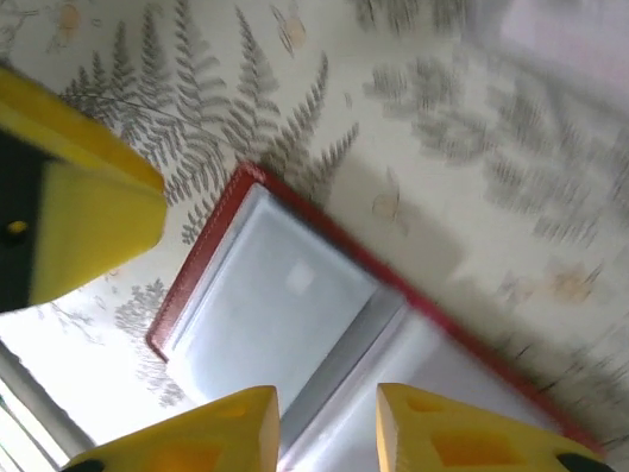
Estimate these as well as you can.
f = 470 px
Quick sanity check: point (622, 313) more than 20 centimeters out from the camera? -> no
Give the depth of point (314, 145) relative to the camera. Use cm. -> 17.3
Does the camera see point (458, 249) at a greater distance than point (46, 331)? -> no
